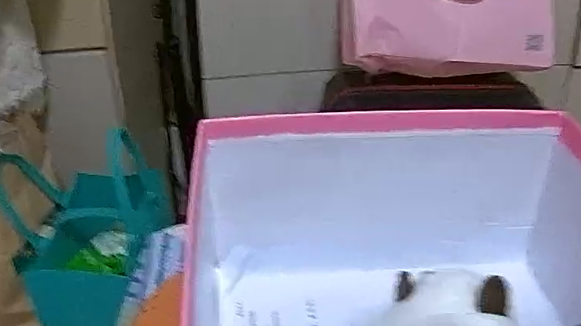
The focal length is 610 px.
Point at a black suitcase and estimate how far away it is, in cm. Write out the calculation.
Position in the image: (351, 90)
Endpoints: (324, 89), (529, 87)
Size in the image = √((529 − 324)² + (89 − 87)²) = 205 px
Real size ≈ 32.6 cm
Depth = focal length × real size / size in the image = 610 × 32.6 / 205 = 97.0 cm
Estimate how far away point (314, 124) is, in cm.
31.0
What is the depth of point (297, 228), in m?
0.344
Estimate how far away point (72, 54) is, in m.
1.046
